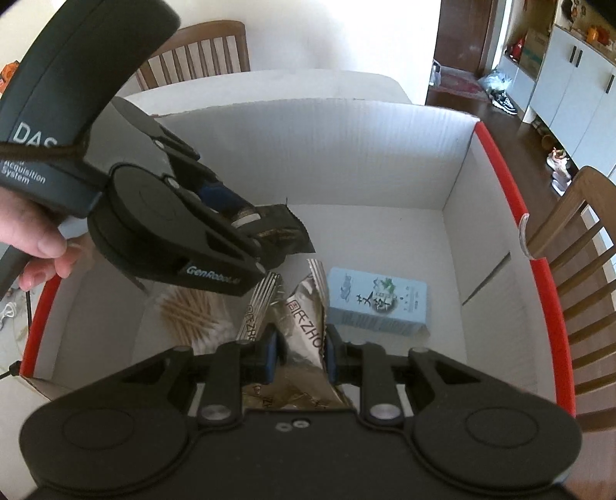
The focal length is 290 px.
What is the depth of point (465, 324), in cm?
18.7
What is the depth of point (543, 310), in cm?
9.8
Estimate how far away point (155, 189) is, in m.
0.095
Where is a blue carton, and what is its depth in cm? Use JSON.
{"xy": [377, 302], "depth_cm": 17.3}
